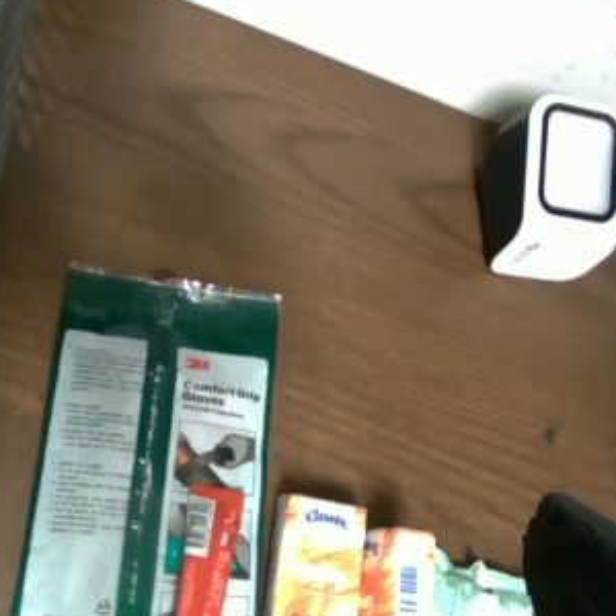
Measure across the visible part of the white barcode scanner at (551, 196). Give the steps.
Real size ≈ 14.2 cm
Endpoints: (551, 95), (551, 280)
Size in the image = 280 − 95 = 185 px
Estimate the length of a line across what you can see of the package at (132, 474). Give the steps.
Real size ≈ 13.4 cm
Endpoints: (38, 461), (264, 492)
Size in the image = √((264 − 38)² + (492 − 461)²) = 228 px
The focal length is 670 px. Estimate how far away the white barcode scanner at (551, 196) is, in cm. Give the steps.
Distance from the camera = focal length × real size / size in the image = 670 × 14.2 / 185 = 51.4 cm
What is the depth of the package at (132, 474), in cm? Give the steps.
Distance from the camera = focal length × real size / size in the image = 670 × 13.4 / 228 = 39.4 cm
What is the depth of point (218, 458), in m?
0.403
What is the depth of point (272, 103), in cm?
52.9
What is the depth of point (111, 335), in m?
0.417
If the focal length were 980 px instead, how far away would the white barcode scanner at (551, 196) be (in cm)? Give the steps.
Distance from the camera = focal length × real size / size in the image = 980 × 14.2 / 185 = 75.2 cm
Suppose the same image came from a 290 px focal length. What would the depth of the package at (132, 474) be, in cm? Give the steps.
Distance from the camera = focal length × real size / size in the image = 290 × 13.4 / 228 = 17.0 cm
